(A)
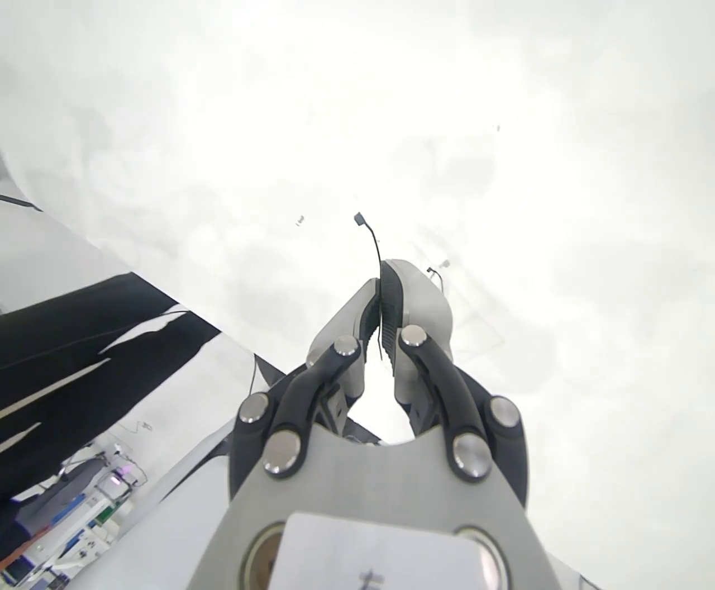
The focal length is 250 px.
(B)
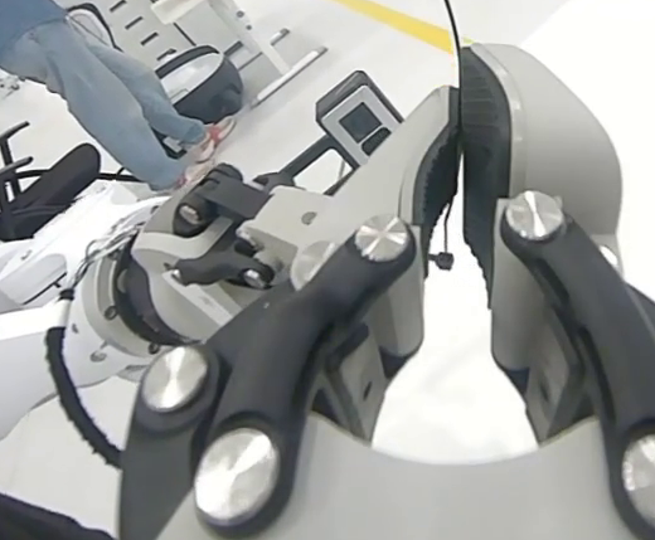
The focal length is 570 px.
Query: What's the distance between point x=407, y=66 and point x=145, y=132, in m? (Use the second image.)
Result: 1.095
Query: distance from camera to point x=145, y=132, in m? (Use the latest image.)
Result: 2.437
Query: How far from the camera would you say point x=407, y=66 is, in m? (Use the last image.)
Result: 2.195
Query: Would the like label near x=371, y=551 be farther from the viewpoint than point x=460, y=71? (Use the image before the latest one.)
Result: No
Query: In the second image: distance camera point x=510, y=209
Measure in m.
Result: 0.083
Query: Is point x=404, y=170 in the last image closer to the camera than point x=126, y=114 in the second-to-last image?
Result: Yes
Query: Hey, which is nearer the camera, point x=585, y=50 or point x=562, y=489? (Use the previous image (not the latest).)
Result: point x=585, y=50
